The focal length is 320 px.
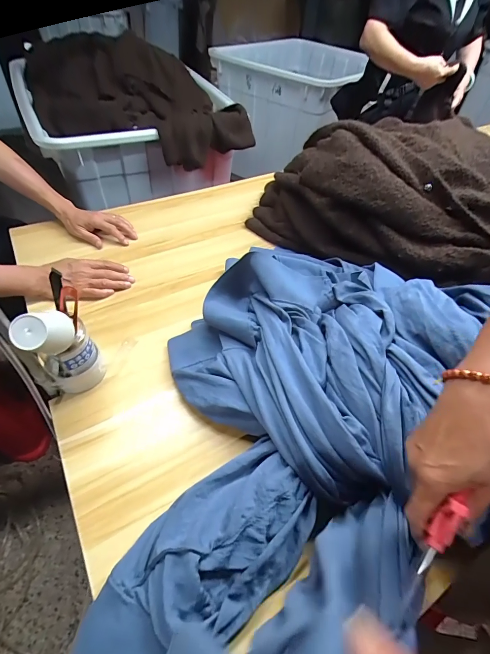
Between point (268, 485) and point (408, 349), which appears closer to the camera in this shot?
point (268, 485)

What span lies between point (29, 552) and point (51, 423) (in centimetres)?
76.3

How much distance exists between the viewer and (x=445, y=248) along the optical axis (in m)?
0.555

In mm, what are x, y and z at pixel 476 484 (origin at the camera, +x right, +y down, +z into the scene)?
(191, 129, 265)

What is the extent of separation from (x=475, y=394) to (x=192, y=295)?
1.716 feet

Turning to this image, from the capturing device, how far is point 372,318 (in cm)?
49.1

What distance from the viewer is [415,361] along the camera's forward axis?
44.7 cm

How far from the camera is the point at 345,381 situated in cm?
43.9

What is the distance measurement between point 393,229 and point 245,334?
1.142 ft

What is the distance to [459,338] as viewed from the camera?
1.420 feet

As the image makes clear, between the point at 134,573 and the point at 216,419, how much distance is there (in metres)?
0.206

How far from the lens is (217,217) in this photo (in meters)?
0.862

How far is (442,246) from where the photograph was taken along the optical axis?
0.559 meters

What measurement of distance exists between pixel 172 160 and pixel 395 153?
29.15 inches

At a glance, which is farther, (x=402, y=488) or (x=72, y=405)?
(x=72, y=405)

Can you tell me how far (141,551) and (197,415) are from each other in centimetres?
19.3

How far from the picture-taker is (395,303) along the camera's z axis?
0.508 meters

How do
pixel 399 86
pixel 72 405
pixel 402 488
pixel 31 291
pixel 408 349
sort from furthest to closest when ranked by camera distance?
pixel 399 86 > pixel 31 291 > pixel 72 405 > pixel 408 349 > pixel 402 488

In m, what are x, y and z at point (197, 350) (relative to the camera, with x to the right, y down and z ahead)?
(-0.083, 0.042, 0.562)

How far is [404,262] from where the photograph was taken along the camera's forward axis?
587 millimetres

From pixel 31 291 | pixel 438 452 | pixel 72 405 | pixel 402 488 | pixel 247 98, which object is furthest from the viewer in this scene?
pixel 247 98

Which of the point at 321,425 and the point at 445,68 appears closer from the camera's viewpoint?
the point at 321,425

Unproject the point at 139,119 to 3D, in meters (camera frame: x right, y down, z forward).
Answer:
(-0.333, -0.658, 1.020)
